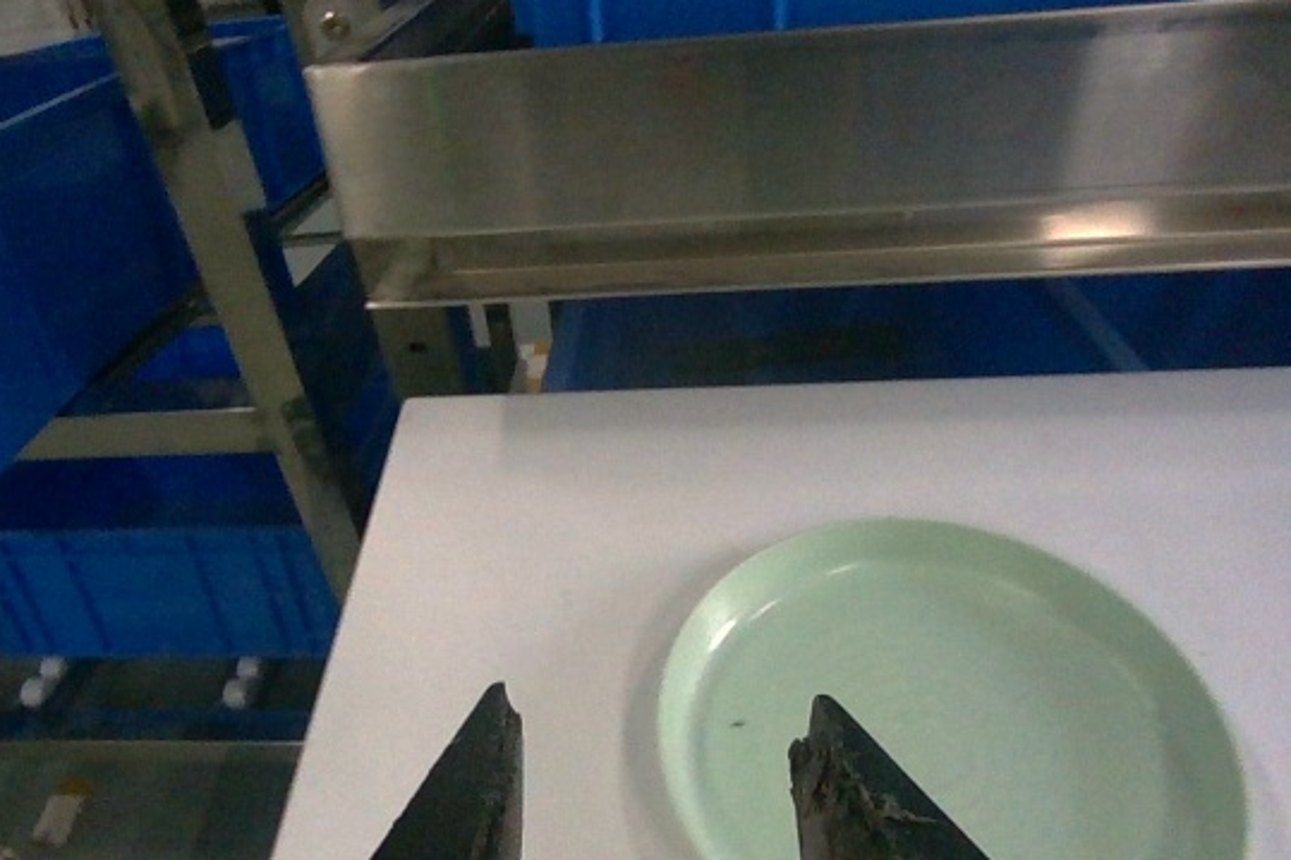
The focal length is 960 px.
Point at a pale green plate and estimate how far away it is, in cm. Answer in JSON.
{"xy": [961, 736], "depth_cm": 33.4}
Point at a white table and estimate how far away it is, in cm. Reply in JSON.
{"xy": [506, 509], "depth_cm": 43.9}
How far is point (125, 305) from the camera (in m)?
0.734
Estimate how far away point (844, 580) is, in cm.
38.5
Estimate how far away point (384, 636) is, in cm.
39.3
